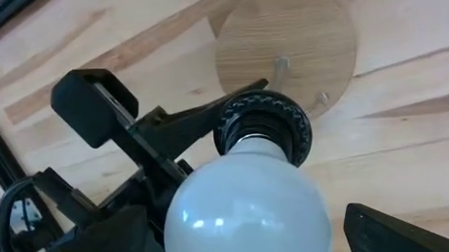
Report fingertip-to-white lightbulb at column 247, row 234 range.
The white lightbulb at column 247, row 234 lies roughly 0.6 in from the fingertips.
